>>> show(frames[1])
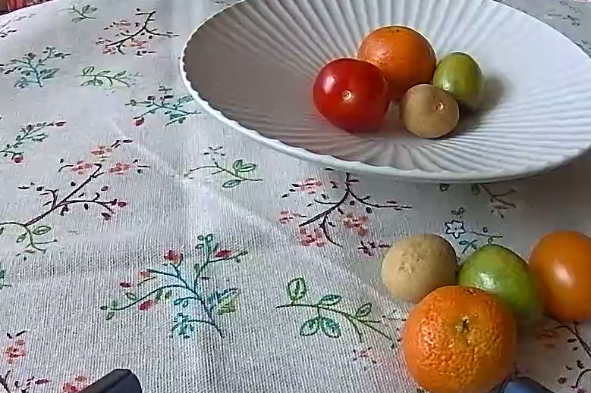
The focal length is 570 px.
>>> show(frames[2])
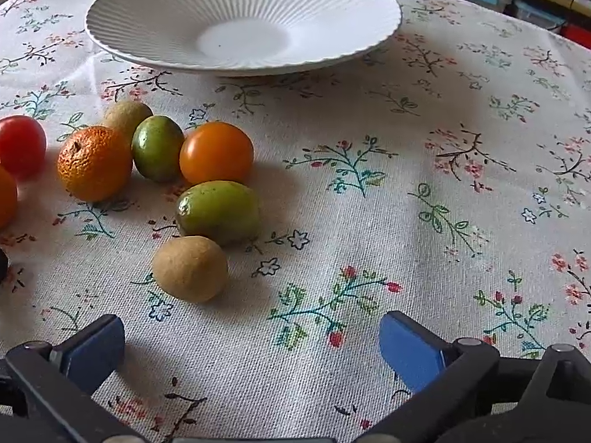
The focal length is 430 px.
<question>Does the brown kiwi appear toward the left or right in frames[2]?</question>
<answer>left</answer>
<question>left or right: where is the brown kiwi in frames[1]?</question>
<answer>right</answer>
